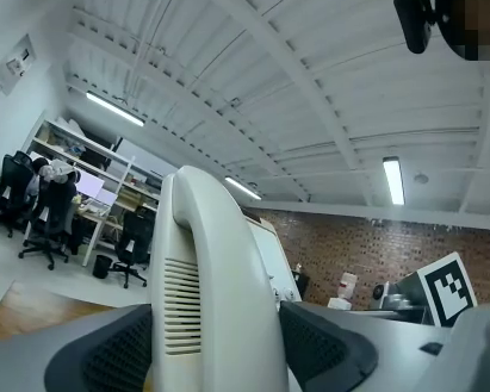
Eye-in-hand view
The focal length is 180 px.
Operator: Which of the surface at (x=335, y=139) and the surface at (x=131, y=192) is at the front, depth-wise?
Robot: The surface at (x=335, y=139)
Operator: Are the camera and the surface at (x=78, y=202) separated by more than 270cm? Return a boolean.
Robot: False
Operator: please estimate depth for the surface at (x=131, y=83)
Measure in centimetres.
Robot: Approximately 240cm
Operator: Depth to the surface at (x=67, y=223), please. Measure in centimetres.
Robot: Approximately 145cm
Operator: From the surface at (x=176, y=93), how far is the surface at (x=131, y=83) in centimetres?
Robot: Approximately 101cm
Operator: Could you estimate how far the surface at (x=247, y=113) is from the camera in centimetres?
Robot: Approximately 254cm
